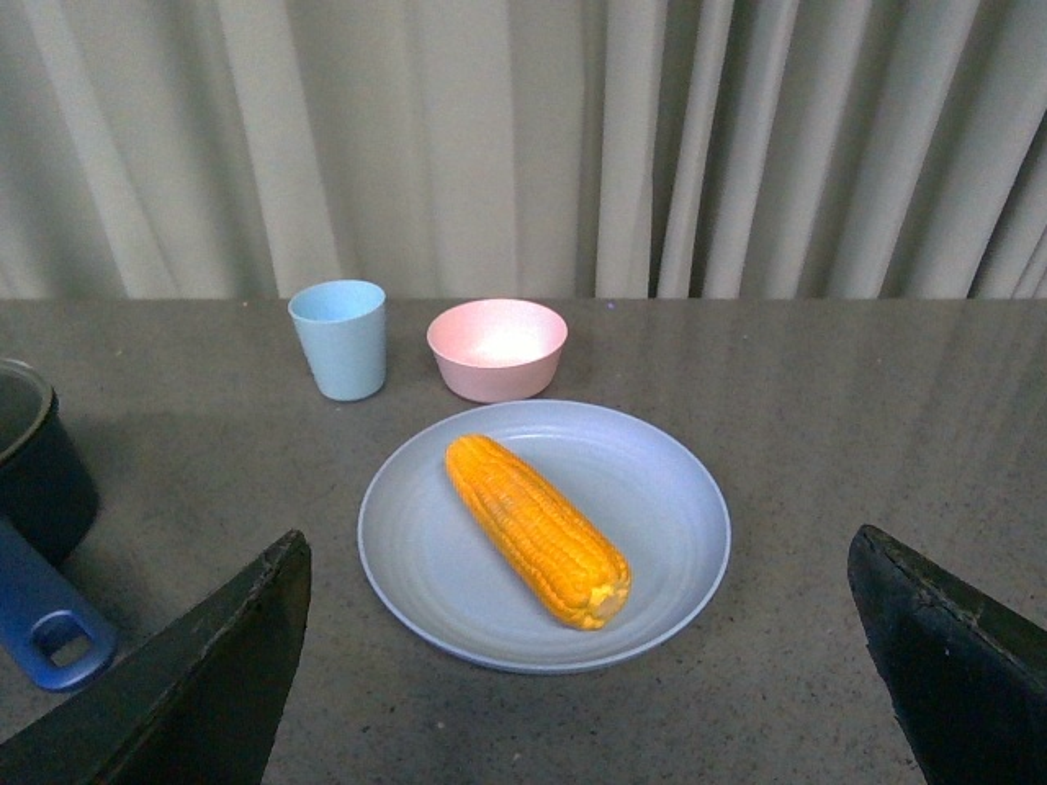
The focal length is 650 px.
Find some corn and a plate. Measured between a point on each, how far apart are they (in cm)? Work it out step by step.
Corn: pixel (539, 527), depth ≈ 36.5 cm
Plate: pixel (671, 493), depth ≈ 43.9 cm
Gap in the image plane ≈ 9.1 cm
Depth gap = 43.9 − 36.5 = 7.4 cm
Straight-line distance = √(gap in the image plane² + depth gap²) = √(9.1² + 7.4²) = 11.7 cm
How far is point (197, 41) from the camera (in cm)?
60.8
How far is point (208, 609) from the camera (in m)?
0.08
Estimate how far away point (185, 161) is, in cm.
65.4
